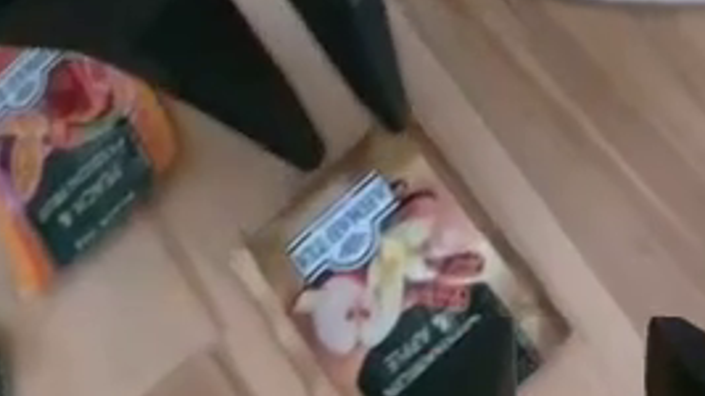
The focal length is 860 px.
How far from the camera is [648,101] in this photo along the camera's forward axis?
7.78 inches

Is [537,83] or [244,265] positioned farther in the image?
[244,265]

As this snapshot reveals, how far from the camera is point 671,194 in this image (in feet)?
0.63

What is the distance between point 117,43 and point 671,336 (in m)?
0.14

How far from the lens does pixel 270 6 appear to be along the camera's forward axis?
25.2 centimetres

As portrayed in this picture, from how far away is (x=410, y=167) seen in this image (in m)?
0.22

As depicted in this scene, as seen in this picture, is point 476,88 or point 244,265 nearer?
point 476,88

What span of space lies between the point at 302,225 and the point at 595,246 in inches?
3.13

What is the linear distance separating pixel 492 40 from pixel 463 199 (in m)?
0.04

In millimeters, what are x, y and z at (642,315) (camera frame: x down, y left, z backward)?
(28, -68, -191)

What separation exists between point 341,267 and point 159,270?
0.187 ft

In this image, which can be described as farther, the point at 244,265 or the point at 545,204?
the point at 244,265

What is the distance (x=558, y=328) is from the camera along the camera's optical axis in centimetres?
19.9

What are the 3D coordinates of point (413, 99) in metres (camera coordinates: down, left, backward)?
(-0.026, -0.017, -0.226)

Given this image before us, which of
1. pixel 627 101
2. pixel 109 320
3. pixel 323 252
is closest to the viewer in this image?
pixel 627 101

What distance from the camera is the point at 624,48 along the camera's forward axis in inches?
7.97

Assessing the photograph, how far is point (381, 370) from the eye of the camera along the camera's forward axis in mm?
217

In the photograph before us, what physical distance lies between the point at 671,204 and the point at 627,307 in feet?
0.09

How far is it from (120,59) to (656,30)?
12.3cm

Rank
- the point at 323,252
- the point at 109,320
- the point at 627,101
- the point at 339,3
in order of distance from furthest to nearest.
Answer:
the point at 109,320 > the point at 323,252 > the point at 627,101 > the point at 339,3

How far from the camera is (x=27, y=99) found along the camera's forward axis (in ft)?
0.92

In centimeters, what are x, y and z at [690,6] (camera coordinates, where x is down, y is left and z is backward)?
(-4.7, -8.2, -19.6)

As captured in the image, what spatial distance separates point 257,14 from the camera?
0.25 metres
